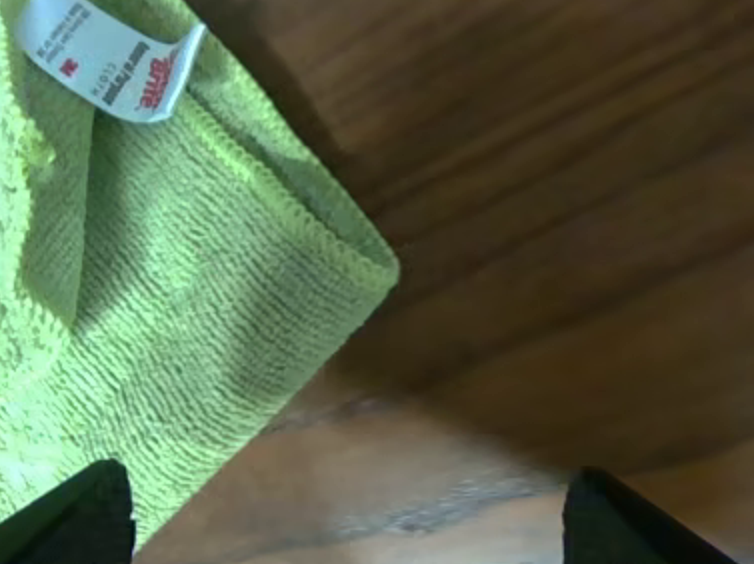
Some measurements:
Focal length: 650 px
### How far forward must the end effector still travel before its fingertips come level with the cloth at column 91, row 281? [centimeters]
5.5 cm

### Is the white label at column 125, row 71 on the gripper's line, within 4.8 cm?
no

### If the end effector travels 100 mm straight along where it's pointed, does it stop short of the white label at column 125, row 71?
no

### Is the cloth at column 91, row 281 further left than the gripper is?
yes

